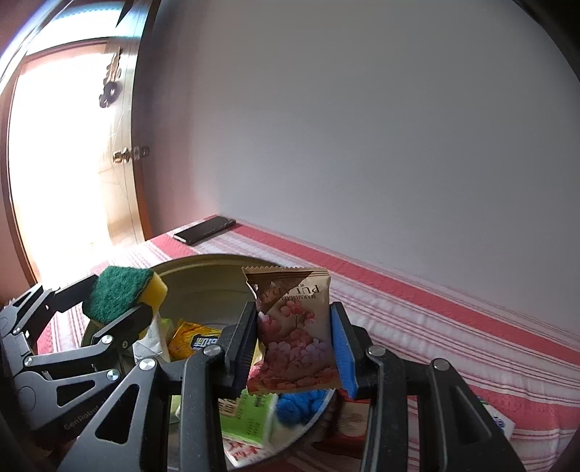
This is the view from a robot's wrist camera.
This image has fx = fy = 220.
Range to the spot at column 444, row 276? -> It's 0.356 metres away.
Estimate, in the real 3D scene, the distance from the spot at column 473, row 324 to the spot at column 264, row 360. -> About 0.353 metres.
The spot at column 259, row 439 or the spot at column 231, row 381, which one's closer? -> It looks like the spot at column 231, row 381 is nearer.
